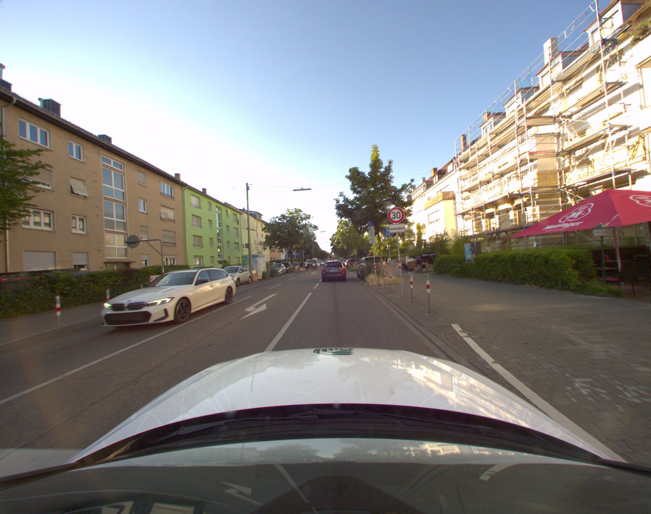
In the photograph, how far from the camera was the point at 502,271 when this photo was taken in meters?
9.71

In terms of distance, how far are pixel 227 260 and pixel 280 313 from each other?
1533 inches

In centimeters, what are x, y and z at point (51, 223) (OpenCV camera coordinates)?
(-1992, -227, 1742)

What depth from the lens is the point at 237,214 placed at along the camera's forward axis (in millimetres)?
47971

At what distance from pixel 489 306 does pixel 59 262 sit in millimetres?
24886

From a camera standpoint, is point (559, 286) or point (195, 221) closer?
point (559, 286)

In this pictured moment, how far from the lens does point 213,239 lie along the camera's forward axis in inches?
1484

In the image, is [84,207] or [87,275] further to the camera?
[84,207]

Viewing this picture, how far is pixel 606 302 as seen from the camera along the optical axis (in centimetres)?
568

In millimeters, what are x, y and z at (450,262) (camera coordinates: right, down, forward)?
(6954, 391, 14040)

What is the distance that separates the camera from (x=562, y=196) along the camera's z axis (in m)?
15.0

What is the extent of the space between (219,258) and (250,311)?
36.3 meters

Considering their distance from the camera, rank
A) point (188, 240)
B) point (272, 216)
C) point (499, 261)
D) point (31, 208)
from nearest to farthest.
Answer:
1. point (499, 261)
2. point (31, 208)
3. point (188, 240)
4. point (272, 216)

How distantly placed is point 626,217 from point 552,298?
2.82 metres

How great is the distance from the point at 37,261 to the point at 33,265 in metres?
0.31

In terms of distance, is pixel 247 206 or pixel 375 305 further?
pixel 247 206

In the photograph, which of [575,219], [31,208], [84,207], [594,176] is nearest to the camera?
[575,219]

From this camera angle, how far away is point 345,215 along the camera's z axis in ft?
47.4

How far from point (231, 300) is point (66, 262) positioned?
652 inches

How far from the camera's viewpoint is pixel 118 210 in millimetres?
22327

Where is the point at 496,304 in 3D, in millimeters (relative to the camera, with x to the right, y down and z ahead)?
(4404, 1268, 6431)

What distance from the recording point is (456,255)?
13787 millimetres

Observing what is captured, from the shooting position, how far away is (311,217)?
140 feet
